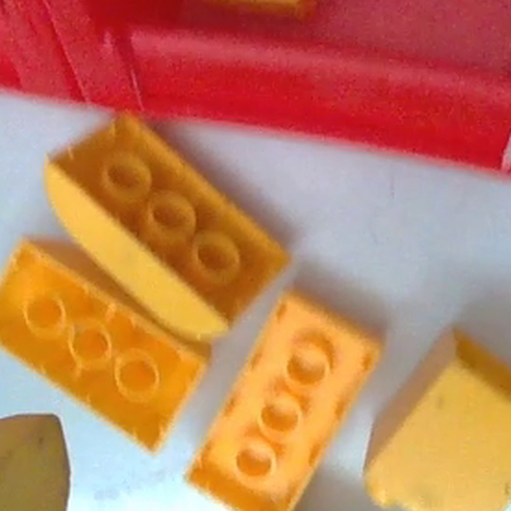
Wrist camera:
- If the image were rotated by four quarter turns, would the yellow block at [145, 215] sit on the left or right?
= left
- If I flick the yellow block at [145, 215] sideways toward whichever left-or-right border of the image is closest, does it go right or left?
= left
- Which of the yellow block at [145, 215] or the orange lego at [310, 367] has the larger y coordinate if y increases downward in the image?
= the orange lego
